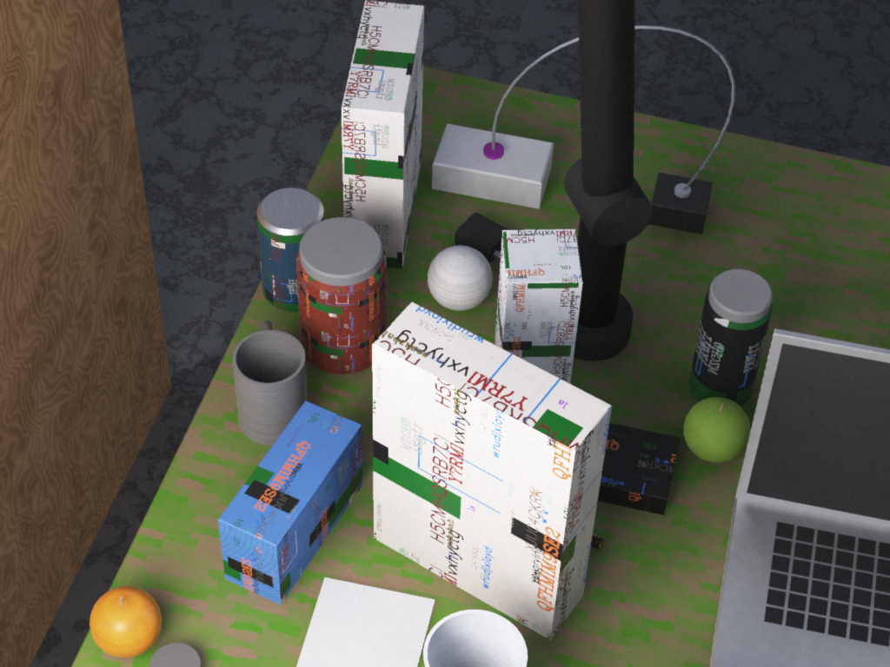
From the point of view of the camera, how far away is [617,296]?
71.49 inches

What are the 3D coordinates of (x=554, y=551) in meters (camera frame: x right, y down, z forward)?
(0.091, 0.182, 1.537)

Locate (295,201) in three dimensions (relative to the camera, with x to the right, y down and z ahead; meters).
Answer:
(-0.149, -0.131, 1.818)

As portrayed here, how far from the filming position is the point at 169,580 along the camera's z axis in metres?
1.669

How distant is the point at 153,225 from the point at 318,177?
104.3 centimetres

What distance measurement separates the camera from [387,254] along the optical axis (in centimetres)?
191.2

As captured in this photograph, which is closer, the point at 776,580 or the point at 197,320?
the point at 776,580

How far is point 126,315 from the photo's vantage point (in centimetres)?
251.0

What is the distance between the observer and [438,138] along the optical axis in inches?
81.10

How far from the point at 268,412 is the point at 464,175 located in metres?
0.394

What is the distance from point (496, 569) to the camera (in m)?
1.611

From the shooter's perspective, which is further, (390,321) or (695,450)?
(390,321)

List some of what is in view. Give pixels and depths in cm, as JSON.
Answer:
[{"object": "box", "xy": [485, 467], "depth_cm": 151.5}]

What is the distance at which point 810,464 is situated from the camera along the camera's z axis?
1682 millimetres

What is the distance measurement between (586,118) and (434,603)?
0.456 metres

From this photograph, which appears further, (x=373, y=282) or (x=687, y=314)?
(x=687, y=314)

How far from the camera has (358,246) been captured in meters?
1.748

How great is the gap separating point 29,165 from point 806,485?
949mm
